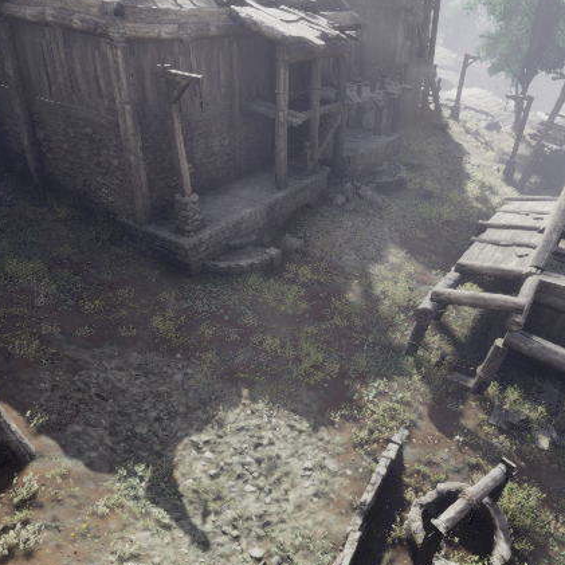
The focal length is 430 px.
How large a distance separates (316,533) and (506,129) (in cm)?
3846

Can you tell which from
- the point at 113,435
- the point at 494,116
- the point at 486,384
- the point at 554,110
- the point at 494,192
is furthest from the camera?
the point at 494,116

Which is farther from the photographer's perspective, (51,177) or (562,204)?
(51,177)

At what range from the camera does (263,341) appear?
12.6m

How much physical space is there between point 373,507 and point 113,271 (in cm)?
1041

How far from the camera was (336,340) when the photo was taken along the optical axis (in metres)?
13.3

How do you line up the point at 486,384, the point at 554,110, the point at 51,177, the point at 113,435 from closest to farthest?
the point at 113,435
the point at 486,384
the point at 51,177
the point at 554,110

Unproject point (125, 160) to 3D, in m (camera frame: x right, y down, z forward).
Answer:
(-4.76, -3.71, 14.25)

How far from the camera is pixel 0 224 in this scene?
14794 mm

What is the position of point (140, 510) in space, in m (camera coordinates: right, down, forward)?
(-2.60, 4.25, 7.98)

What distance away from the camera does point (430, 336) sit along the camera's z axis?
1398cm

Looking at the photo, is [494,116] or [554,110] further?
[494,116]

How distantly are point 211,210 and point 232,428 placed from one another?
8706mm

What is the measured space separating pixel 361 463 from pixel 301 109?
16.2 m

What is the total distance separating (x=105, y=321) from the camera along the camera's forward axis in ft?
40.5

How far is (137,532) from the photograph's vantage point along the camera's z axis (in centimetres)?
765

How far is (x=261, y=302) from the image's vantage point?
1413 centimetres

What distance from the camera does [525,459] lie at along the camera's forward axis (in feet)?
32.9

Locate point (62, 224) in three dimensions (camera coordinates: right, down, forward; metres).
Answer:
(-7.40, -1.88, 15.77)

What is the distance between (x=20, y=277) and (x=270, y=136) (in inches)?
463

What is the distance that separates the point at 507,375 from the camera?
40.9ft

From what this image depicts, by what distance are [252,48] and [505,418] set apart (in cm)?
1580

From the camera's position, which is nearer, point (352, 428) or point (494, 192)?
point (352, 428)
